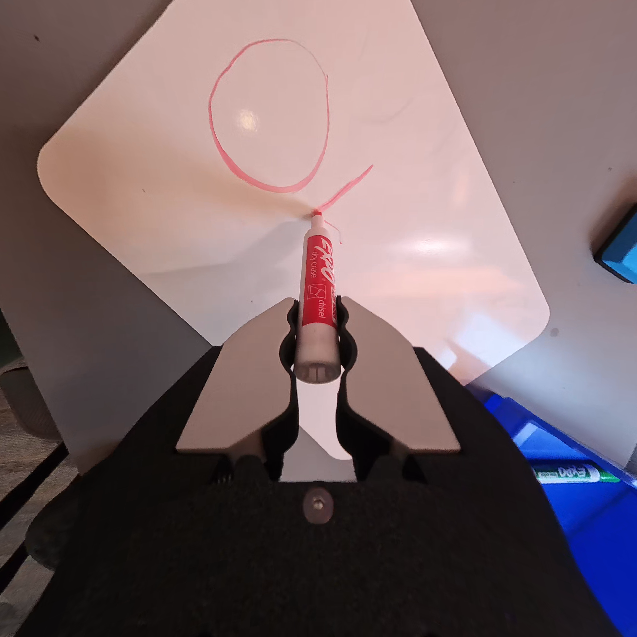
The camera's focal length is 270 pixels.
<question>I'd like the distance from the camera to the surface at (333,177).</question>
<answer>approx. 6.9 inches</answer>
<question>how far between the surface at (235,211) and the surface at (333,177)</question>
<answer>approx. 2.7 inches</answer>
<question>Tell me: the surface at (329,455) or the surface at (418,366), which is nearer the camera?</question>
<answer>the surface at (418,366)</answer>
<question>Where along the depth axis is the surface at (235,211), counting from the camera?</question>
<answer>approx. 6.9 inches</answer>
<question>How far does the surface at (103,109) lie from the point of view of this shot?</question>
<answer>approx. 5.9 inches</answer>
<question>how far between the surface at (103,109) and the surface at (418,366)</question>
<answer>approx. 8.4 inches</answer>
